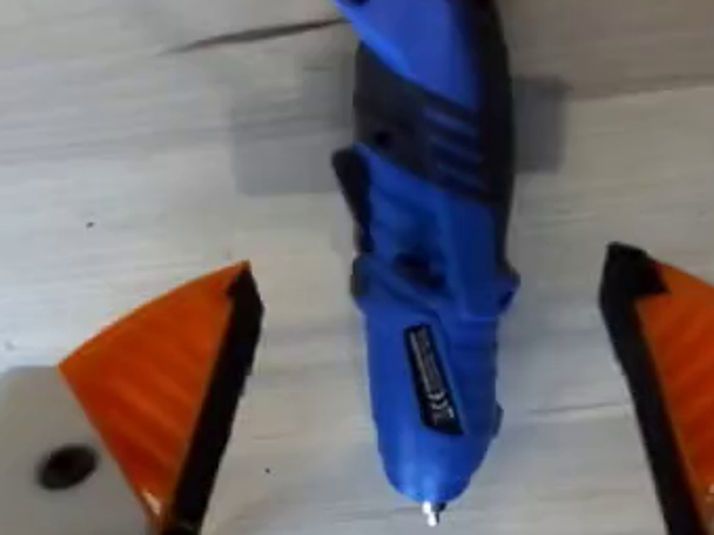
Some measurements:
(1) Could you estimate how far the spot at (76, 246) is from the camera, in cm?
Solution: 28.9 centimetres.
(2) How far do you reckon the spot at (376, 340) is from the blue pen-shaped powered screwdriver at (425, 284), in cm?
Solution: 3.4 centimetres.
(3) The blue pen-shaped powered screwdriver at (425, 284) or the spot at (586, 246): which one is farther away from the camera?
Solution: The spot at (586, 246).
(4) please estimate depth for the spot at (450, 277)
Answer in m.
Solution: 0.237 metres.
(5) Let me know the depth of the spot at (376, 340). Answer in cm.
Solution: 26.5 centimetres.
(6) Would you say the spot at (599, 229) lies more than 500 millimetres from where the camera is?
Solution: No.
